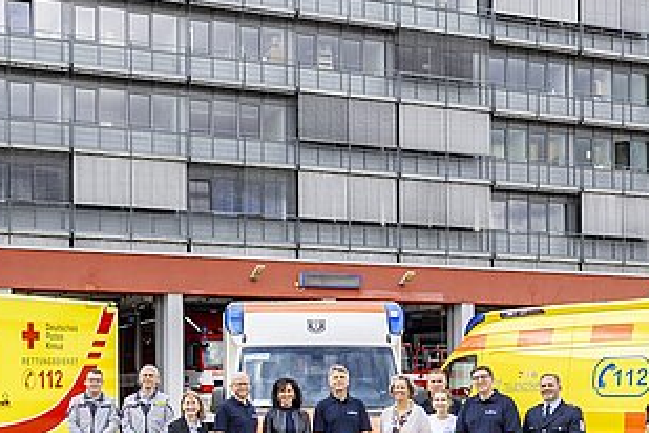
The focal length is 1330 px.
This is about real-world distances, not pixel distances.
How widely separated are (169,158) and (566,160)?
14.9m

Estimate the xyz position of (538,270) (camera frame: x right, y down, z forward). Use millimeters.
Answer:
(6976, 1761, 44399)

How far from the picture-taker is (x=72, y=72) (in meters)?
38.1

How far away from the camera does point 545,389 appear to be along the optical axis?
12632mm

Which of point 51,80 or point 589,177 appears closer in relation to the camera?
point 51,80

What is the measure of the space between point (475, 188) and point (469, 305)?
4322mm

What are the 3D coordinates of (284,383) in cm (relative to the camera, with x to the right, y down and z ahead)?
(-39, 164, 1308)

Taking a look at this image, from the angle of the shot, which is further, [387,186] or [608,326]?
[387,186]

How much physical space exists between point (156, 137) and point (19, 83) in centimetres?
433

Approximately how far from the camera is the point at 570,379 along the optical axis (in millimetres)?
16848

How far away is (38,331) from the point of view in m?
17.2

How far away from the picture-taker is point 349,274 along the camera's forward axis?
1569 inches

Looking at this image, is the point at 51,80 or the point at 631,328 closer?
the point at 631,328

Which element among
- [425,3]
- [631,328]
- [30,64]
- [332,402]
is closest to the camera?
[332,402]

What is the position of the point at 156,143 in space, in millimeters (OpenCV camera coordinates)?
(-4967, -2149, 39151)

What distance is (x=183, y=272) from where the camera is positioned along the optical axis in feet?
123

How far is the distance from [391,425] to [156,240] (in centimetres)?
2613

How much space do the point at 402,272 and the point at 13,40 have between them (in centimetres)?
1346

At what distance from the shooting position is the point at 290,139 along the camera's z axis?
1624 inches

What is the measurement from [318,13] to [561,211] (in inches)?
447

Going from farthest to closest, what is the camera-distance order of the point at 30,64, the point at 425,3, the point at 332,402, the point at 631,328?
1. the point at 425,3
2. the point at 30,64
3. the point at 631,328
4. the point at 332,402

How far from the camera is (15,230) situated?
1454 inches

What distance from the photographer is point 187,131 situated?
1563 inches
